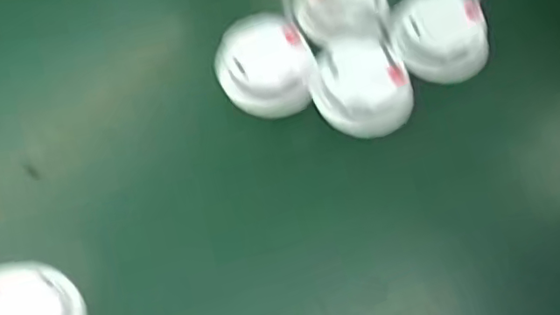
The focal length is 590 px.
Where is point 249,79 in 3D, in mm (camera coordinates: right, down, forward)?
(-22, -56, 429)

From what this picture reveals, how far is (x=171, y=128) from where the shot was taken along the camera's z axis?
28.49 inches

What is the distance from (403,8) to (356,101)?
0.310ft

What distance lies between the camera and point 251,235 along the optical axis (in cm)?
68.0

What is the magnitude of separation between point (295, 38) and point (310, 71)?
0.090 feet

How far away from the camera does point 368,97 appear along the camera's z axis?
41.7 centimetres

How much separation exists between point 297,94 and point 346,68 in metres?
0.040

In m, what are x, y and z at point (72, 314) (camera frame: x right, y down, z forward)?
(-0.129, 0.098, 0.359)

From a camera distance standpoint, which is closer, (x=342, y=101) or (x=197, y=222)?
(x=342, y=101)

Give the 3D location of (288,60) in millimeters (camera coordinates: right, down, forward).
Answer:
(6, -69, 433)

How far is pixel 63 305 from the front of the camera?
35.3cm

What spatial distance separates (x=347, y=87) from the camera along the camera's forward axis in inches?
16.62

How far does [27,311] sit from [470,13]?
375 mm

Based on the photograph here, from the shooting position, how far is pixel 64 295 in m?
0.359

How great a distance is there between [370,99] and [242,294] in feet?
1.122

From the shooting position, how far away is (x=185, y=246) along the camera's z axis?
0.697 meters

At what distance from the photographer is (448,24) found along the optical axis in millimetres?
447

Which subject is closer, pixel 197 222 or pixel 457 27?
pixel 457 27

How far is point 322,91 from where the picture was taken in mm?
431

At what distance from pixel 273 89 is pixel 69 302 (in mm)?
197
